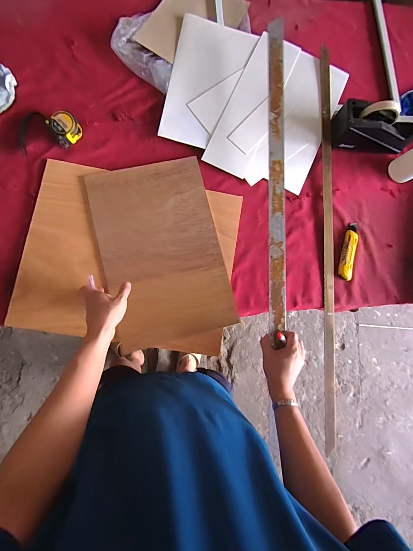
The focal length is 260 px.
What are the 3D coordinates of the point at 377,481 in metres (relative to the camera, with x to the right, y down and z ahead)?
(0.899, 1.081, 1.372)

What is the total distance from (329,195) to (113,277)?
0.580 meters

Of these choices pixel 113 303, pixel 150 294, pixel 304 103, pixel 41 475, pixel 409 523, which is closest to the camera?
pixel 41 475

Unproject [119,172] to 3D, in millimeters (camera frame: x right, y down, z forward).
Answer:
(-210, -249, 631)

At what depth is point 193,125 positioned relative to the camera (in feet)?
2.179

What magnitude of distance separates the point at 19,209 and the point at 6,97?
0.289m

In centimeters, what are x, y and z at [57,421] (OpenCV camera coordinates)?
(-19.8, 19.4, 34.7)

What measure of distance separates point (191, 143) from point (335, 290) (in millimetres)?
520

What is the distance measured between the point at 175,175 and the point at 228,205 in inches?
6.01

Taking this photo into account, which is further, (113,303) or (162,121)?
(162,121)

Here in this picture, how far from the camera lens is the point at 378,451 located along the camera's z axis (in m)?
1.396

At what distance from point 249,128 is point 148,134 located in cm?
25.9

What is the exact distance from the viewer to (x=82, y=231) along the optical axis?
61.3 cm

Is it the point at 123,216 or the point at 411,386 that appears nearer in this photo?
the point at 123,216

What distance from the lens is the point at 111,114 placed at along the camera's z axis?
65.8 cm

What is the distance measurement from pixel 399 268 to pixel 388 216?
0.142 m

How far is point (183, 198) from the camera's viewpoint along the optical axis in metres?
0.641

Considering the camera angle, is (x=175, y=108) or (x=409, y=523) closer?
(x=175, y=108)

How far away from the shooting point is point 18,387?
4.072 feet

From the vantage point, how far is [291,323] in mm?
1423

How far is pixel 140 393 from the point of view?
0.504 meters

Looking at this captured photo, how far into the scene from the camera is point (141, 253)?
62.0 cm

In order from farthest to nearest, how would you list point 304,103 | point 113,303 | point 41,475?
point 304,103
point 113,303
point 41,475
